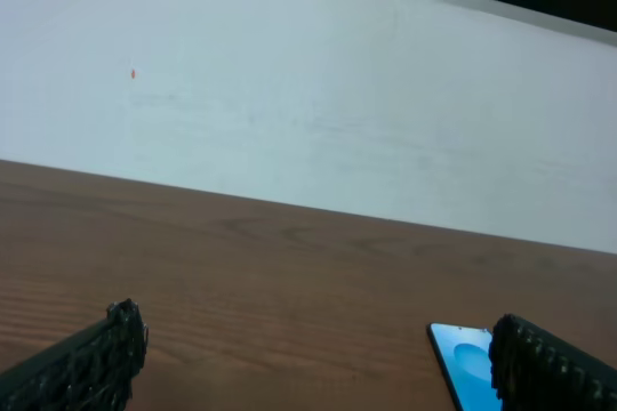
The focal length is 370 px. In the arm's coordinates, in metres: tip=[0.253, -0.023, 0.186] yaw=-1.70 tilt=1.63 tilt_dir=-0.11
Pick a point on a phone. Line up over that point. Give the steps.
Phone: pixel (461, 343)
Where the gripper would land: below the image
Offset right in the image ~ 0.194 m
Offset up in the image ~ 0.232 m
Image right, in the arm's axes = (cos(yaw), sin(yaw)) = (cos(-1.70), sin(-1.70)) = (-0.129, -0.992)
Image up, in the arm's axes = (-sin(yaw), cos(yaw)) = (0.992, -0.129)
Move = offset right * image right + offset up * image up = 0.194 * (-0.129, -0.992) + 0.232 * (0.992, -0.129) = (0.205, -0.222) m
Target = tip + move = (0.253, -0.023) + (0.205, -0.222) = (0.458, -0.245) m
Distance to move = sqrt(0.205**2 + (-0.222)**2) = 0.302 m
Lined up to begin with (within 0.02 m)? 0.302 >= 0.02, so no
